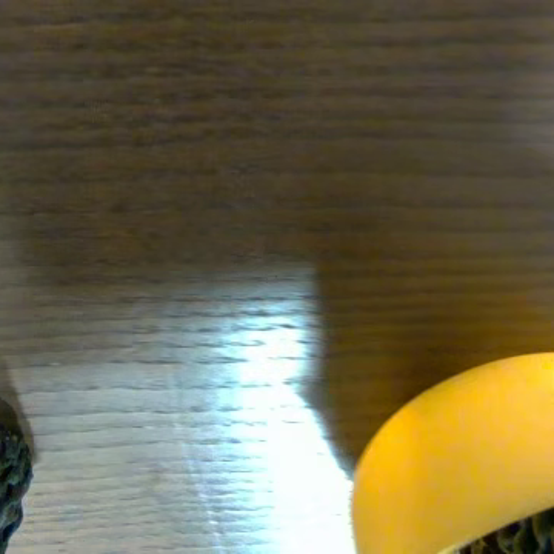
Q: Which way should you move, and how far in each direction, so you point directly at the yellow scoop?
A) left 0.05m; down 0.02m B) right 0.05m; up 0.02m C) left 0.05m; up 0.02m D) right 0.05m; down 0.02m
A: B
